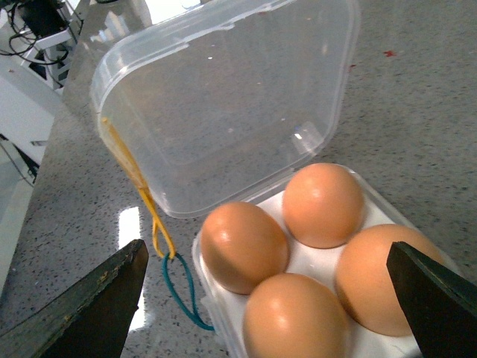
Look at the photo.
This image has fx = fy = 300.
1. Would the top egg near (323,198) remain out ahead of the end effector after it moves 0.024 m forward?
yes
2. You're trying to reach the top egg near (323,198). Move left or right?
right
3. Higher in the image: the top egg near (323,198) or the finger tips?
the top egg near (323,198)
